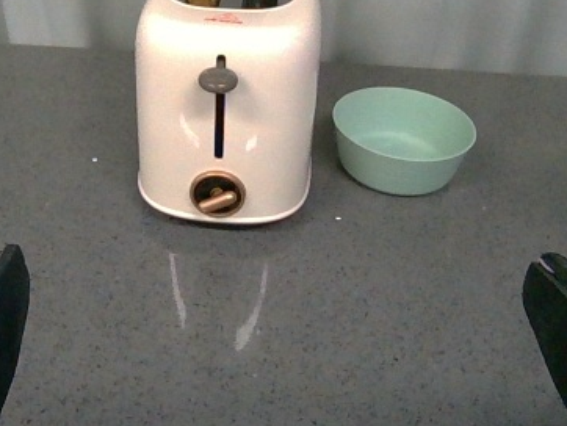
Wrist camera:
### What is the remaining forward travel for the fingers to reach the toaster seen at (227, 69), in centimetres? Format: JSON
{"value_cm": 28.0}

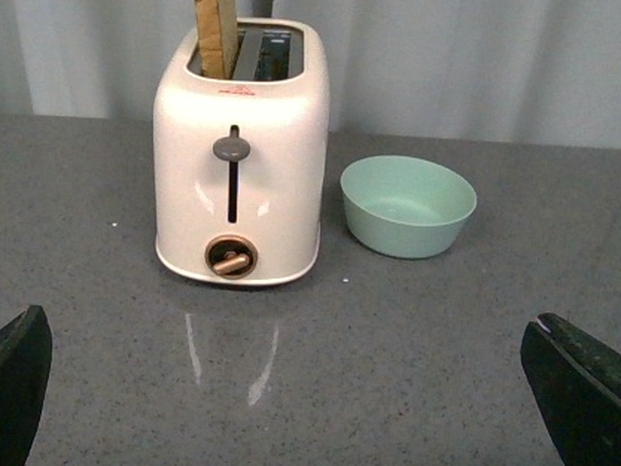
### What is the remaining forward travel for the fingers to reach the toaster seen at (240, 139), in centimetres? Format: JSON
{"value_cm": 28.1}

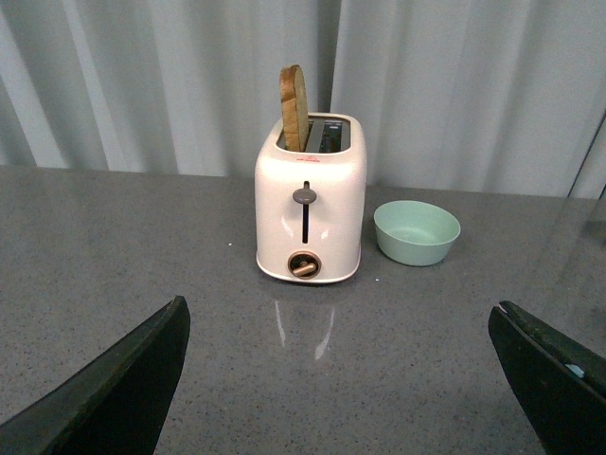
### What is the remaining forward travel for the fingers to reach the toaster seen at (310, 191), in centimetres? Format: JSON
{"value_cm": 27.7}

